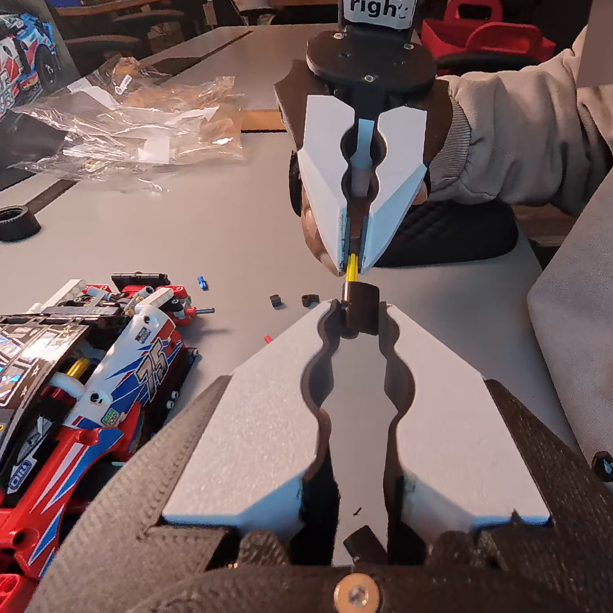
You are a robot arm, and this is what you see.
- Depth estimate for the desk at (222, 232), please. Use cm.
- 45.0 cm.
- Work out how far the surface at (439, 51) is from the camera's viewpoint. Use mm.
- 990 mm.
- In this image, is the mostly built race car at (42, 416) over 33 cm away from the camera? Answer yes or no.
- No.
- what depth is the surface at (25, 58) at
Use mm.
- 615 mm.
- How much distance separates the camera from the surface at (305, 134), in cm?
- 19.2 cm.
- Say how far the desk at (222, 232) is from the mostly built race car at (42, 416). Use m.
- 0.287 m.
